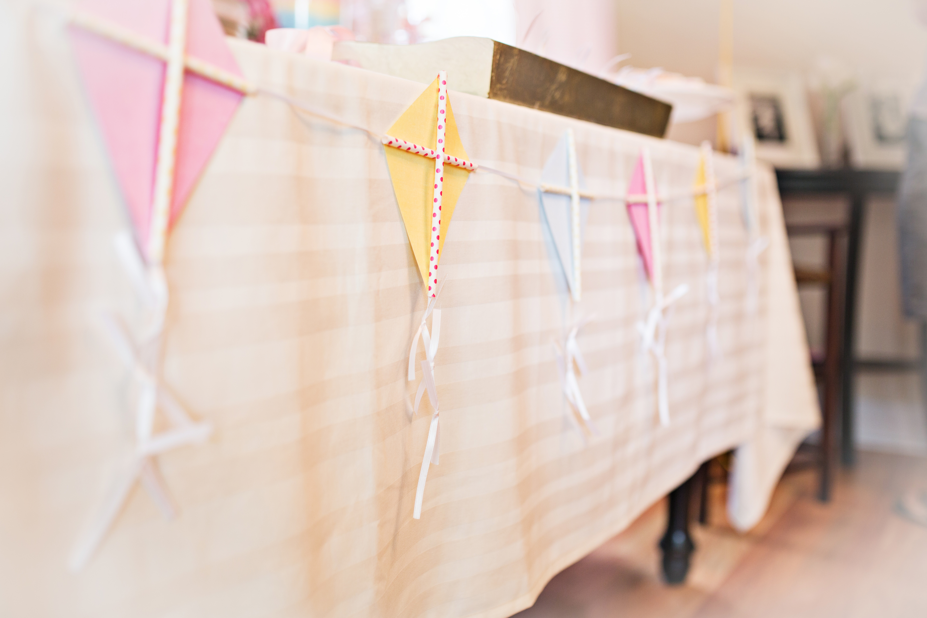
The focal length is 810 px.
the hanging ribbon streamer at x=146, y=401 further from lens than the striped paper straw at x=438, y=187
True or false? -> False
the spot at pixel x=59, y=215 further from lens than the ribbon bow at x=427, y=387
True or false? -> False
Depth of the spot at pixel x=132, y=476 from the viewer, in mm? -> 507
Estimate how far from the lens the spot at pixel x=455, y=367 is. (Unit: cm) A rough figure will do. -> 75
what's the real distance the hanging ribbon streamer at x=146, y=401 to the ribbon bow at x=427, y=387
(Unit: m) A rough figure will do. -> 0.24
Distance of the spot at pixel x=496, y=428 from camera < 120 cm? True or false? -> True
